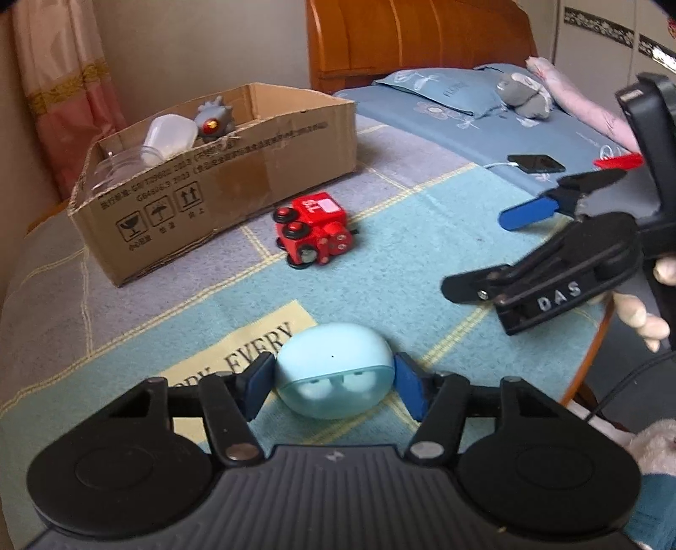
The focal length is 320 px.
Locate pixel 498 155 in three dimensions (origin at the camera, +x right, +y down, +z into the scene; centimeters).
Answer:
(37.6, -29.5, 60.9)

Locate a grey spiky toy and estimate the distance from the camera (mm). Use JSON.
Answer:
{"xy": [213, 116], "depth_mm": 298}

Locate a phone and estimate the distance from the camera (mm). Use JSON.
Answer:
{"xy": [537, 163], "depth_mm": 576}

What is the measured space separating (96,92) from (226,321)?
28.85 inches

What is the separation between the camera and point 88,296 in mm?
205

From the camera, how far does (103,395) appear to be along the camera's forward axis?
0.492 ft

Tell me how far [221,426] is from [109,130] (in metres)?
0.824

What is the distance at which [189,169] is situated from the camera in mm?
196

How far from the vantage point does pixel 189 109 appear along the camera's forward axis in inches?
14.10

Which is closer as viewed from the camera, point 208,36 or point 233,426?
point 233,426

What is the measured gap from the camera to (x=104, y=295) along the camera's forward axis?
0.674 ft

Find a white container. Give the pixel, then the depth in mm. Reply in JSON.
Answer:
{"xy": [168, 135], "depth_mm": 263}

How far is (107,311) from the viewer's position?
0.641 feet

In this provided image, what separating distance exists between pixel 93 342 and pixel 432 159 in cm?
37.8

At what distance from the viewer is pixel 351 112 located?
252mm

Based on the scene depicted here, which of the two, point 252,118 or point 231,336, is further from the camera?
point 252,118

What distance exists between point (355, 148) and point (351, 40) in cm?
93.7

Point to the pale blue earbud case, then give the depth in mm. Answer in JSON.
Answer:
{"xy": [333, 372], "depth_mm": 132}

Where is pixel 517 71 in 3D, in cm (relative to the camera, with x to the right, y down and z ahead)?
(87.5, -101.6, 105.2)

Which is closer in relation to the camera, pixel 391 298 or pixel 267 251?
pixel 391 298

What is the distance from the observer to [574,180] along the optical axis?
0.596ft
